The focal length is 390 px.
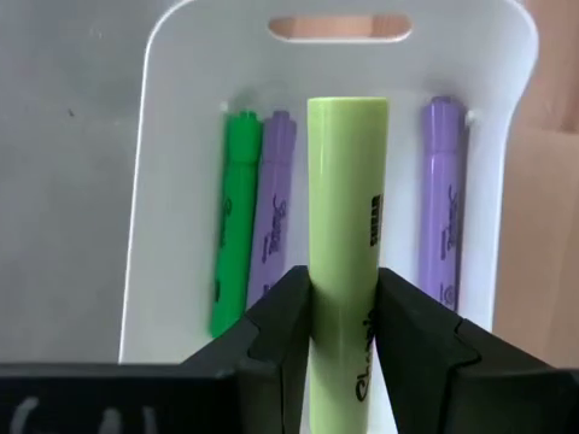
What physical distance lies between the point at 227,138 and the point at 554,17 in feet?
0.560

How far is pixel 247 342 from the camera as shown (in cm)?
6.4

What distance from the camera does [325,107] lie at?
75mm

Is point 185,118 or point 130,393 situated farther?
point 185,118

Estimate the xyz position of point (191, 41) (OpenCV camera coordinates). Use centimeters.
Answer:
(-3.9, -7.0, 15.8)

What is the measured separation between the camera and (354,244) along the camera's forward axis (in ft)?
0.265

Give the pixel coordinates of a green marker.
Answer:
(235, 217)

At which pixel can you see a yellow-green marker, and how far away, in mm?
(346, 229), 80 mm

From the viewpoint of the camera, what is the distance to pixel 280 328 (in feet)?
0.228

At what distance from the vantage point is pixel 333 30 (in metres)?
0.209

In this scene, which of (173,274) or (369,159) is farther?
(173,274)

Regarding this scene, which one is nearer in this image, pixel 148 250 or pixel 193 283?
pixel 148 250

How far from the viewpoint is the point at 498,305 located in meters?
0.184

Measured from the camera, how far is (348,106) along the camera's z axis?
7.4 cm

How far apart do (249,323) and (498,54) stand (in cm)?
12.7

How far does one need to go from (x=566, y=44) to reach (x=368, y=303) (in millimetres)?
181

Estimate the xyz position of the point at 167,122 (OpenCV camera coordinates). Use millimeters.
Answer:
(-50, -39, 164)

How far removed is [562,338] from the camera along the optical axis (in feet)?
0.579

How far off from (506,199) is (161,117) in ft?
0.534
